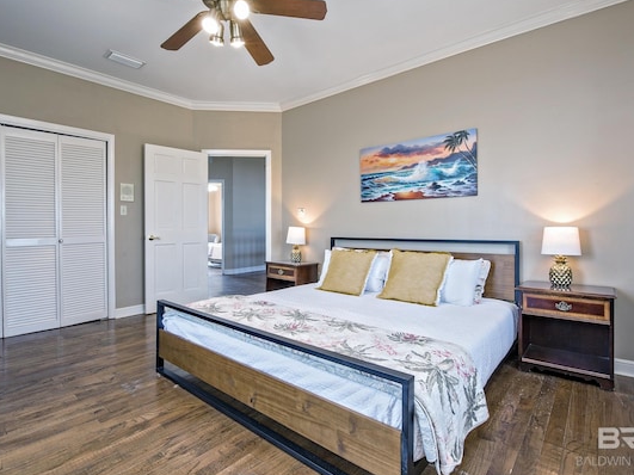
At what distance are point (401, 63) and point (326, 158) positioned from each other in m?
1.41

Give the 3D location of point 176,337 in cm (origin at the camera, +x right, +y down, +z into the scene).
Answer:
(-101, 72, 257)

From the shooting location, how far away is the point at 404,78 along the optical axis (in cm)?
389

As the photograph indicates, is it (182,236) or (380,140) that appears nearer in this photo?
(380,140)

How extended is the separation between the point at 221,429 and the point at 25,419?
46.6 inches

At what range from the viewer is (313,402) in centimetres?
166

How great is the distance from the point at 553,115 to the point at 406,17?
1.48 metres

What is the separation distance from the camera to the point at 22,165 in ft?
12.0

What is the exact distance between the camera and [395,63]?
3853 millimetres

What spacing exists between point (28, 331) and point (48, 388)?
170 cm

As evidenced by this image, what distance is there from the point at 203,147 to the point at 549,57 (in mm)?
4222

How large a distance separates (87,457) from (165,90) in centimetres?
426

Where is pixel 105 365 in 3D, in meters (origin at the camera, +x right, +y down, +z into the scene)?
(-1.72, 1.04, 2.90)

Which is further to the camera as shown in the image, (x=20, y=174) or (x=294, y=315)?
(x=20, y=174)

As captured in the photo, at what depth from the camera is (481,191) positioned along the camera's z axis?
339cm

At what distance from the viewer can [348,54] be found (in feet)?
12.0

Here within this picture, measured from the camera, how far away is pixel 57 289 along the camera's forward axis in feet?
13.0

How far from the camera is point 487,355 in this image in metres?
2.14

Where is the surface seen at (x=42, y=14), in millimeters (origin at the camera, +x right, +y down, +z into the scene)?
(-2311, -1875, 2936)

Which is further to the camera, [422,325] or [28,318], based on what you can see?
[28,318]

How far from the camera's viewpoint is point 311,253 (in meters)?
4.87

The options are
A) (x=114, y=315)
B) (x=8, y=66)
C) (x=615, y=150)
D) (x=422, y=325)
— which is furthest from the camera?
(x=114, y=315)

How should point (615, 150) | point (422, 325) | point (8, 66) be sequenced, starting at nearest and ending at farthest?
point (422, 325), point (615, 150), point (8, 66)
